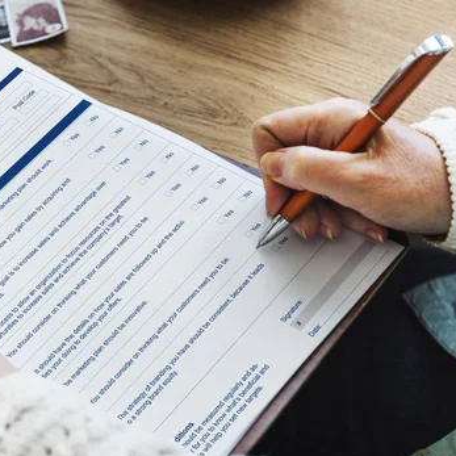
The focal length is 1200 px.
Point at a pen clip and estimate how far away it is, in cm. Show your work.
Location: (414, 57)
Opposite edges: (371, 103), (447, 36)
Size in the image = sqrt((447 - 371)**2 + (103 - 36)**2) = 101 px
True size ~ 4.6 cm
Depth = focal length * true size / size in the image = 1200 * 4.6 / 101 = 54.7 cm
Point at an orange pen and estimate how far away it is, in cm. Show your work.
Location: (369, 121)
Opposite edges: (256, 247), (446, 37)
Size in the image = sqrt((446 - 256)**2 + (247 - 37)**2) = 283 px
True size ~ 13.3 cm
Depth = focal length * true size / size in the image = 1200 * 13.3 / 283 = 56.4 cm
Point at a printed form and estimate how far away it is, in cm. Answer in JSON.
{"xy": [57, 242], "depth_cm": 59.2}
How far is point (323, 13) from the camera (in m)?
0.673
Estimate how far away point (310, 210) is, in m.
0.600
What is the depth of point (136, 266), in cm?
58.6
